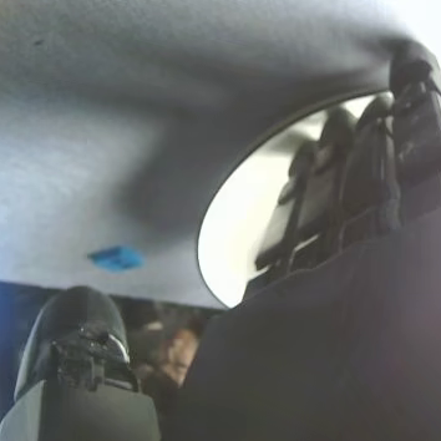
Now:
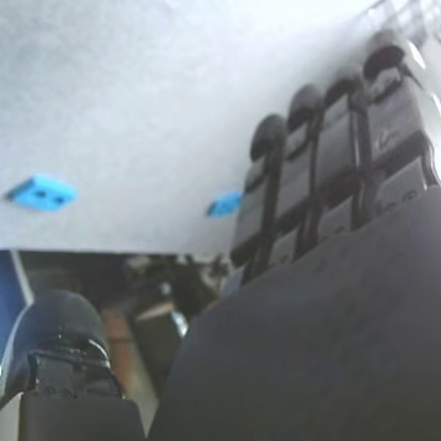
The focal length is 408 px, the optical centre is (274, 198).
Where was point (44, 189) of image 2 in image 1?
[121, 258]
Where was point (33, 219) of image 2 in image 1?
[91, 272]
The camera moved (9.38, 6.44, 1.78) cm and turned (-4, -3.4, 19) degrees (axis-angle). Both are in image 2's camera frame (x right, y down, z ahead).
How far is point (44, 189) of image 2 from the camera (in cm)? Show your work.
Match in image 1: (121, 258)
Lens distortion: small
Without the rotation = (121, 258) rotated by (4, 3.4, -19) degrees = (171, 270)
Disparity in x = 171 - 44 = 127 px
Pixels from centre = 171 - 274 = -103 px
Depth = (focal length × move right - pixels from centre × move ahead) / disparity = (408 × 9.38 - (-103) × 1.78) / 127 = (3827.04 - (-183.34)) / 127 = 4010.38 / 127 = 31.6 cm
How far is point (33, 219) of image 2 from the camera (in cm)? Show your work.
Match in image 1: (91, 272)
Lens distortion: small
Without the rotation = (91, 272) rotated by (4, 3.4, -19) degrees = (149, 291)
Disparity in x = 149 - 33 = 116 px
Pixels from centre = 149 - 274 = -125 px
Depth = (focal length × move right - pixels from centre × move ahead) / disparity = (408 × 9.38 - (-125) × 1.78) / 116 = (3827.04 - (-222.5)) / 116 = 4049.54 / 116 = 34.9 cm
